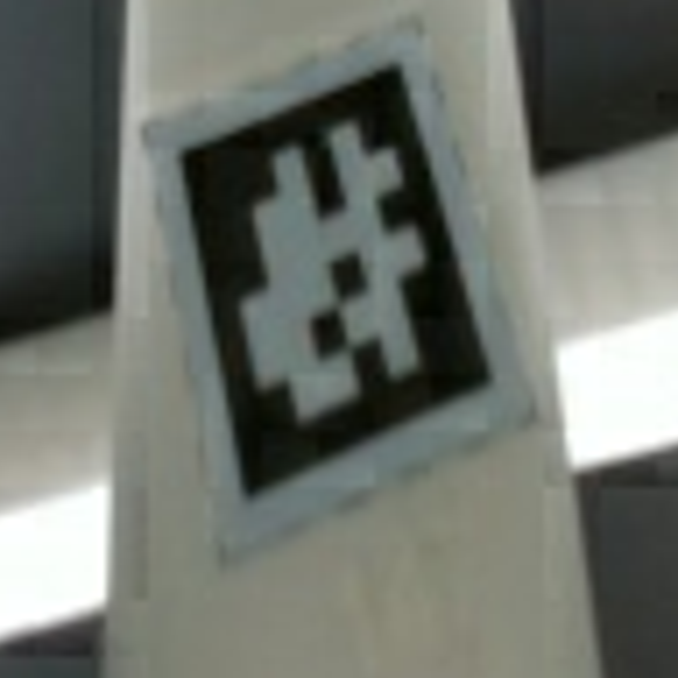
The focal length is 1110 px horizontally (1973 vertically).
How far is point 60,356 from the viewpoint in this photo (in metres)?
0.24

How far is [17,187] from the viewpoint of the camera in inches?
8.99

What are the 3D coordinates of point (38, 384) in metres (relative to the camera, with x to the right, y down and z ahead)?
(-0.065, 0.006, 0.237)

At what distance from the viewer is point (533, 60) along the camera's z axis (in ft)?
0.75

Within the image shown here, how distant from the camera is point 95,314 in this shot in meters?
0.24

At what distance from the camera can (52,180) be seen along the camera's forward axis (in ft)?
0.75

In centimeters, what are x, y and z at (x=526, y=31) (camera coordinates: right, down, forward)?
(3.8, -3.5, 22.6)

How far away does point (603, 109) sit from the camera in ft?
0.77

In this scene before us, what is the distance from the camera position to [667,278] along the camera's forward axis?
22.6 cm

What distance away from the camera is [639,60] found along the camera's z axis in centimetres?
23.1

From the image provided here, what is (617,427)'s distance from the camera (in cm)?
23.1

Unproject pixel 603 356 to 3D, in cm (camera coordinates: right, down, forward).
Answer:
(5.2, 0.2, 22.6)
